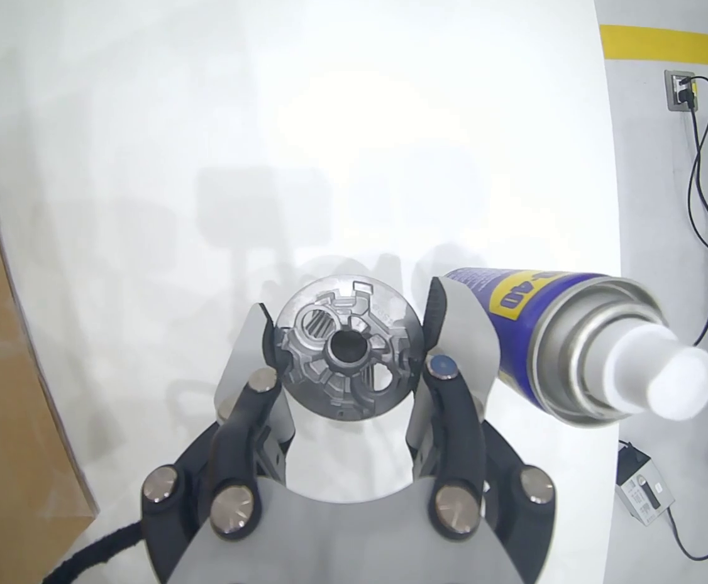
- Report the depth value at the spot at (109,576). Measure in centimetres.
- Around 18.6 centimetres
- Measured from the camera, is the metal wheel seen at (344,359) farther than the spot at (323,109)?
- No
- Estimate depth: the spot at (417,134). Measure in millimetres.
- Around 162 millimetres
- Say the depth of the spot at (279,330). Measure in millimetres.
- Around 109 millimetres
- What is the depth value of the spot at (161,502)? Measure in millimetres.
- Around 64 millimetres
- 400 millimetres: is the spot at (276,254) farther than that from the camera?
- No
